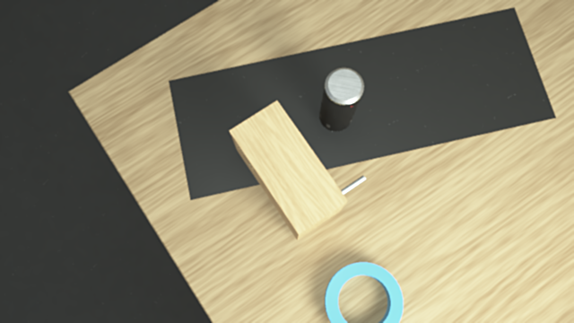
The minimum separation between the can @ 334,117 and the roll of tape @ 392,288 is 8.1 inches.
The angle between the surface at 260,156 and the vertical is 90 deg.
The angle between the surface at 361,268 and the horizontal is 0 deg.
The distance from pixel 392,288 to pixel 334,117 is 10.3 inches.
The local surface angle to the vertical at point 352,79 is 89 deg.
